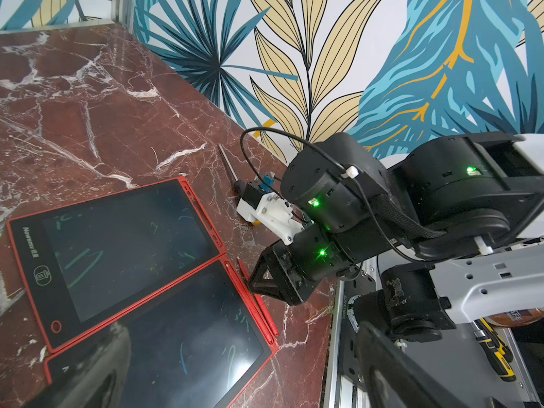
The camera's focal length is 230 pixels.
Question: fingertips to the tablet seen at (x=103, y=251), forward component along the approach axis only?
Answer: 161 mm

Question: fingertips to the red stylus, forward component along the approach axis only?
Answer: 219 mm

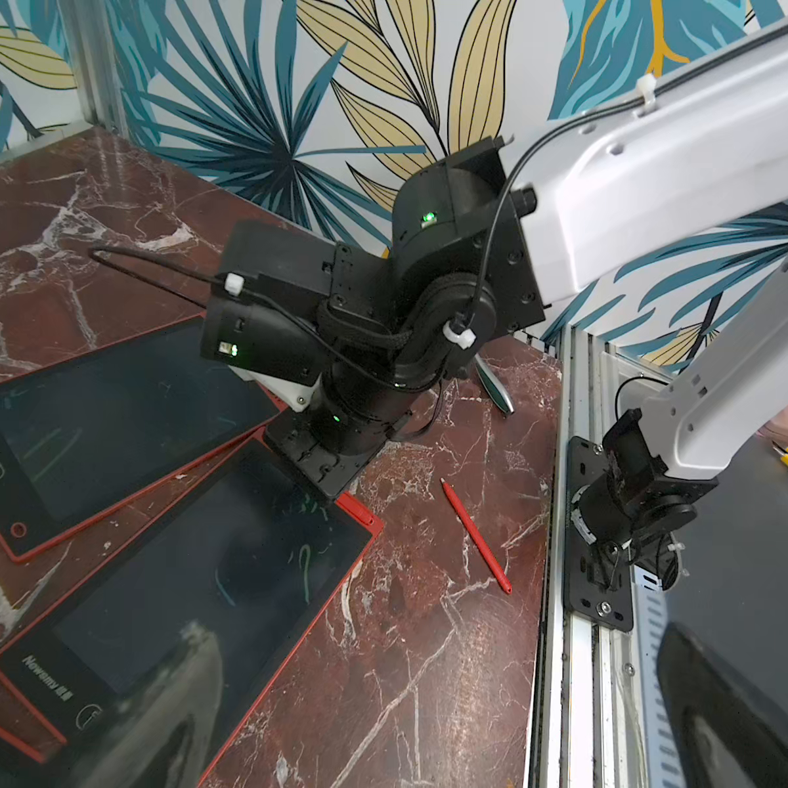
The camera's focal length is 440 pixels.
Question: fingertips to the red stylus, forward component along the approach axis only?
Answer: 249 mm

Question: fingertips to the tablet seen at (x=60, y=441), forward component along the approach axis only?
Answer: 233 mm

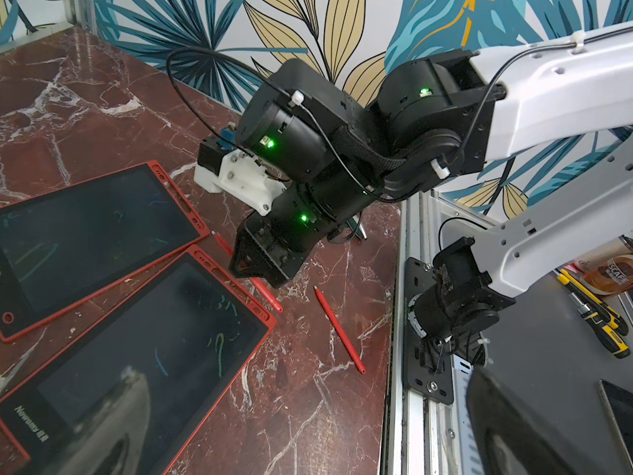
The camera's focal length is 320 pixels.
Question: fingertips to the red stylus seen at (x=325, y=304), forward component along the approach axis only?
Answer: 269 mm

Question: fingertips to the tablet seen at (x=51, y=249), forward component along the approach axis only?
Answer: 231 mm

